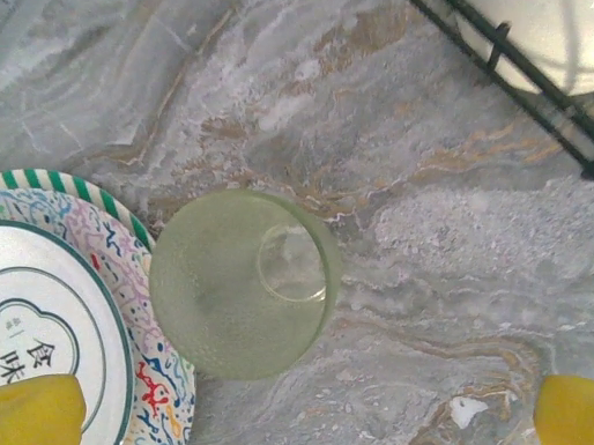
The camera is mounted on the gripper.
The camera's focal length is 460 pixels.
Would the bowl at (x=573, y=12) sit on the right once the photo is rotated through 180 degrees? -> No
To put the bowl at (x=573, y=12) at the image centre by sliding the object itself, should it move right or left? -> Left
